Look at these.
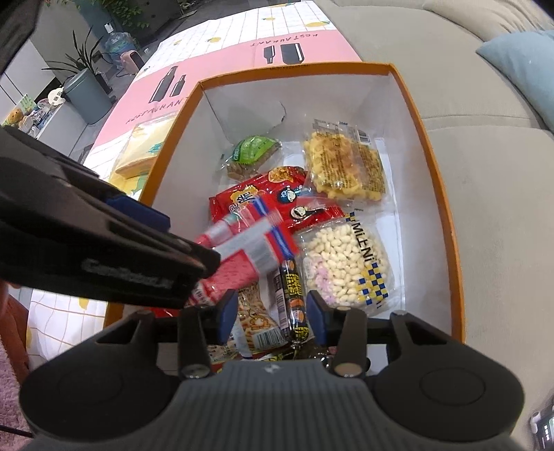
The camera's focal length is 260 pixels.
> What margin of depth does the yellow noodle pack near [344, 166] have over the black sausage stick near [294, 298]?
3.3 centimeters
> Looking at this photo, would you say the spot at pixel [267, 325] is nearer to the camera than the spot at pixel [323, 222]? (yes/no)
Yes
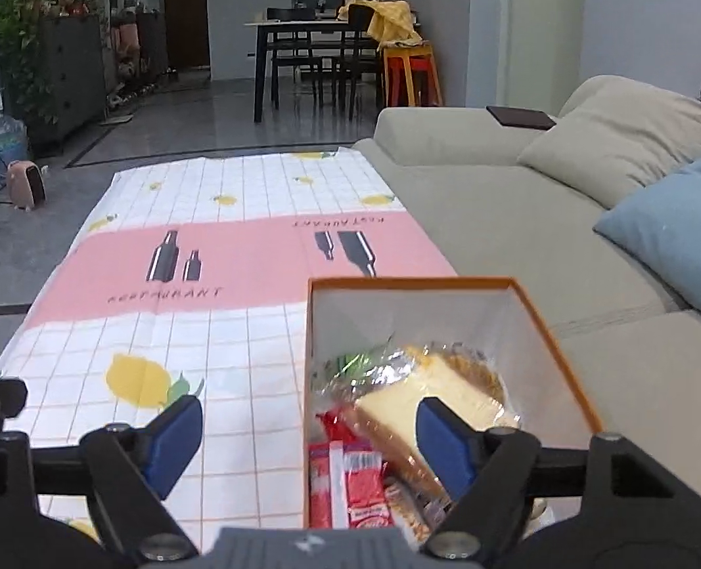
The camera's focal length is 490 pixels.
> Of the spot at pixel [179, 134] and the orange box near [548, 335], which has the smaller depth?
The orange box near [548, 335]
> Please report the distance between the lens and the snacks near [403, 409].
40.0 centimeters
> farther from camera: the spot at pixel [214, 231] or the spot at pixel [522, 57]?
The spot at pixel [522, 57]
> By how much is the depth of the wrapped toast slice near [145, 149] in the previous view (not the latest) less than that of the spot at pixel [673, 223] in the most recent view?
32.6 centimeters
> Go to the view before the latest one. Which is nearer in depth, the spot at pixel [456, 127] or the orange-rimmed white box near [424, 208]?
The orange-rimmed white box near [424, 208]
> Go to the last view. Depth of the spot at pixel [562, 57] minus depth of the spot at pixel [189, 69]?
-278.7 centimeters
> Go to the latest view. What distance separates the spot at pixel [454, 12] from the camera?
261.1 centimeters
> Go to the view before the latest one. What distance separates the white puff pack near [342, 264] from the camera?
21.9 centimeters
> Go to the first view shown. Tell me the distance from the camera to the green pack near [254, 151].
28.4 centimeters
